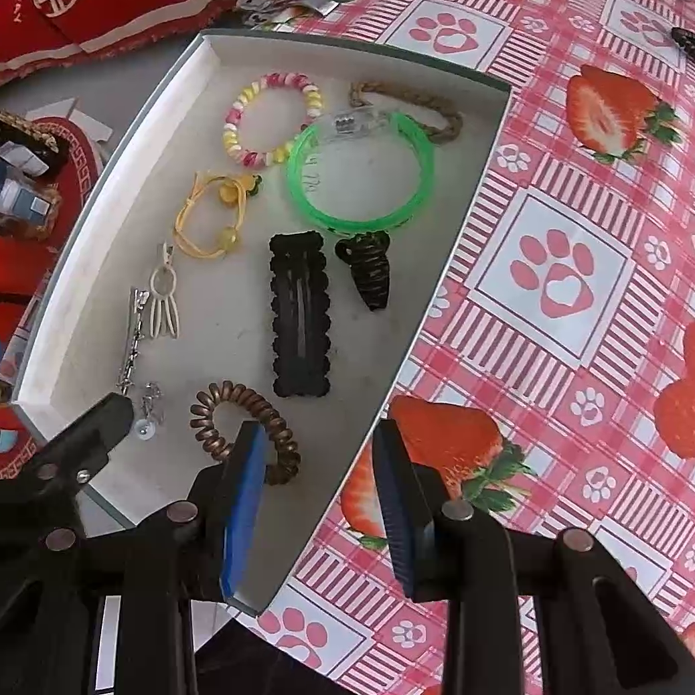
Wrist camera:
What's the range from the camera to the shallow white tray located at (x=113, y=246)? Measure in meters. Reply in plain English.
The shallow white tray located at (x=113, y=246) is at a depth of 0.252 m.
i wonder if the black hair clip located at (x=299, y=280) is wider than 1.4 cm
Yes.
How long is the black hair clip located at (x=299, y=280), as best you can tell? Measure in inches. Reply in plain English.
A ruler laid along the black hair clip located at (x=299, y=280) would read about 3.1 in.
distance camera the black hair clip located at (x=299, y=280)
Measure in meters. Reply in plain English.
Looking through the camera, the black hair clip located at (x=299, y=280) is about 0.203 m away.
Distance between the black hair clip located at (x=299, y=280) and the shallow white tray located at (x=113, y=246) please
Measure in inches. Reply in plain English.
The Euclidean distance from the black hair clip located at (x=299, y=280) to the shallow white tray located at (x=113, y=246) measures 5.6 in.
